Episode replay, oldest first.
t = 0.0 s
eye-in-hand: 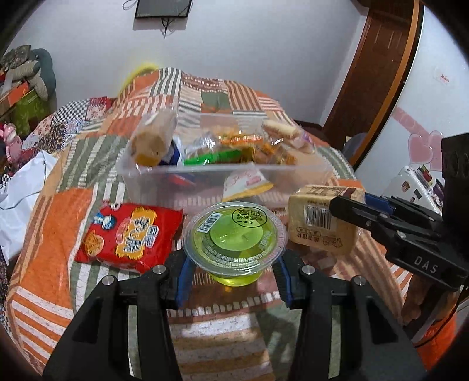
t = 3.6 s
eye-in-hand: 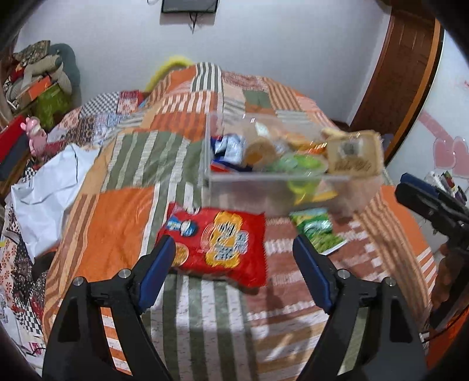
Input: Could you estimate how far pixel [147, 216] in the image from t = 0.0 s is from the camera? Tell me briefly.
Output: Estimated at 17.0 cm.
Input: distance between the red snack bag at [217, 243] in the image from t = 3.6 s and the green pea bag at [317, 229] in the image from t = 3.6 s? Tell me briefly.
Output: Straight line: 11.9 cm.
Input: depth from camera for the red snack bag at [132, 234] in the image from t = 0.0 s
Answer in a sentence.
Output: The camera is 14.9 cm from the red snack bag at [132, 234] in the image from t = 0.0 s.
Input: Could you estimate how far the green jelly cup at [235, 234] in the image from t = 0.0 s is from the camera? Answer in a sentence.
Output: The camera is 10.0 cm from the green jelly cup at [235, 234] in the image from t = 0.0 s.
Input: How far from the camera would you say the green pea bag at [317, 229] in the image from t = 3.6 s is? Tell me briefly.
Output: 19.4 cm or so.
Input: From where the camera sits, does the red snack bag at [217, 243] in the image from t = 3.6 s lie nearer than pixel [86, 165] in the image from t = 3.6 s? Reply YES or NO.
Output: YES
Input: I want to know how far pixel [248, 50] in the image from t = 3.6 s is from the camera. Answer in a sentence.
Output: I'd say 116.8 cm.
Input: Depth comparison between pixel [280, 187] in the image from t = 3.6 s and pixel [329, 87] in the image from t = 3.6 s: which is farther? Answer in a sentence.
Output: That would be pixel [329, 87] in the image from t = 3.6 s.
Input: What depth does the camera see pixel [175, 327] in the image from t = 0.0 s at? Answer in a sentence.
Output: It's 11.3 cm away.
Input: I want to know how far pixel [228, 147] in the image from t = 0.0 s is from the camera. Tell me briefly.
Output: Around 23.0 cm.
